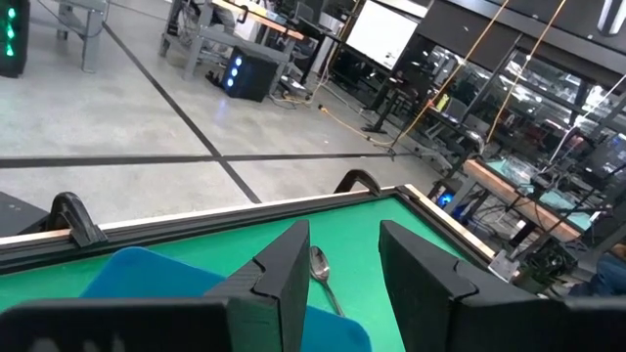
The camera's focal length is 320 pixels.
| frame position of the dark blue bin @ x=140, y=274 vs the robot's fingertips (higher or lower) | lower |
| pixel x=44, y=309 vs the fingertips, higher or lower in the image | lower |
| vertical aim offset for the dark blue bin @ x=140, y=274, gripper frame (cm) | down: 12.2 |
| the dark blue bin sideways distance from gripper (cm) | left: 17.0 |
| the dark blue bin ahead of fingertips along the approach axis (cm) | 14.1 |
